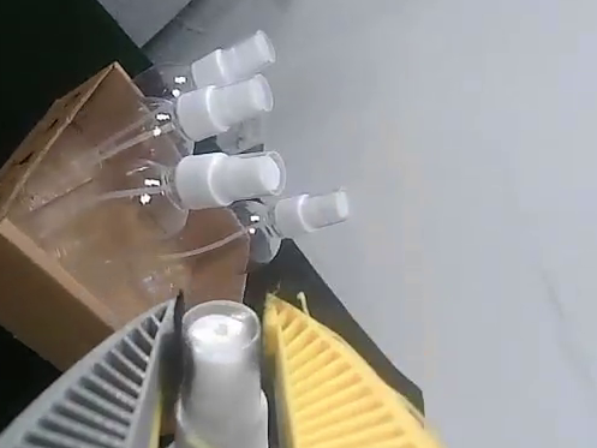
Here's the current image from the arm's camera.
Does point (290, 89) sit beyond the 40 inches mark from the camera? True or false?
true
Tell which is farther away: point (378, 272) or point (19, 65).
point (378, 272)
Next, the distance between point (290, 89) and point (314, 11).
10.2 inches
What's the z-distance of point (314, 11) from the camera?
64.0 inches
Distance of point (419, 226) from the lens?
43.8 inches
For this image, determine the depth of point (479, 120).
45.8 inches
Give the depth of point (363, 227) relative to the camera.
46.7 inches
